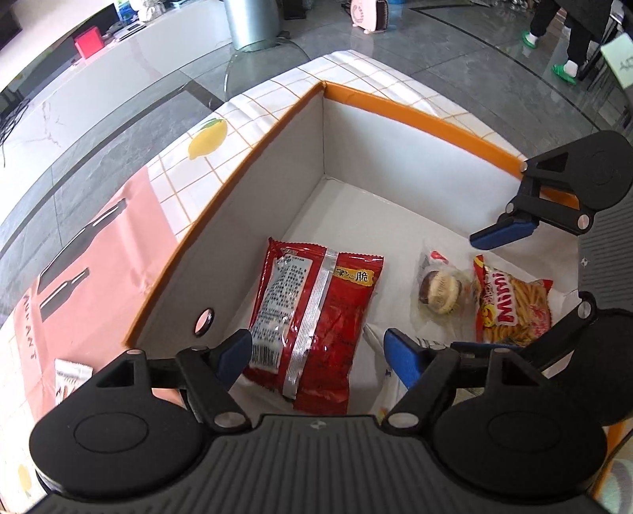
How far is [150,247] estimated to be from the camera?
261 mm

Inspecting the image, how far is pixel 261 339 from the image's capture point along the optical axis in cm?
19.0

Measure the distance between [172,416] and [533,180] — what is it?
0.188 m

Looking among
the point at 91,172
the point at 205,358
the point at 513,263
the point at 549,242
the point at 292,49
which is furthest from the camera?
the point at 292,49

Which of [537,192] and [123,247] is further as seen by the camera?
[123,247]

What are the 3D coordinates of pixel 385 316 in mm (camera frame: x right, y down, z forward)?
(55, 43, 230)

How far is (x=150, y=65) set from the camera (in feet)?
3.206

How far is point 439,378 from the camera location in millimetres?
76

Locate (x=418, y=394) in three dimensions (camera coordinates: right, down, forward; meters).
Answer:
(0.027, 0.034, 0.069)

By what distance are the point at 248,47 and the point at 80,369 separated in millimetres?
1458

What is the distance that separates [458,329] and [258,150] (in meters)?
0.198

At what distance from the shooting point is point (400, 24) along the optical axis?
1254mm

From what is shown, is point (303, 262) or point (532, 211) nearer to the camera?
point (532, 211)

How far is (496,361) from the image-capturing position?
0.259ft

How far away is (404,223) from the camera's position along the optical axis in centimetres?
26.2

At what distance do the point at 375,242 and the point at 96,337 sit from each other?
286 mm

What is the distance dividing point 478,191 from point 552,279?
12.7 centimetres

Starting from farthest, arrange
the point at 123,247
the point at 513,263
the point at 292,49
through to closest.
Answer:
the point at 292,49 > the point at 123,247 > the point at 513,263

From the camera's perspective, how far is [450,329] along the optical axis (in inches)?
8.59

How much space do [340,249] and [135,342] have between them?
0.178 meters

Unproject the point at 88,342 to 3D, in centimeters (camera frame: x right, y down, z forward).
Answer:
(-22.9, 8.0, 22.3)

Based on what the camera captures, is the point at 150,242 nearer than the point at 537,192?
No

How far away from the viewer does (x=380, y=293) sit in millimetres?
237
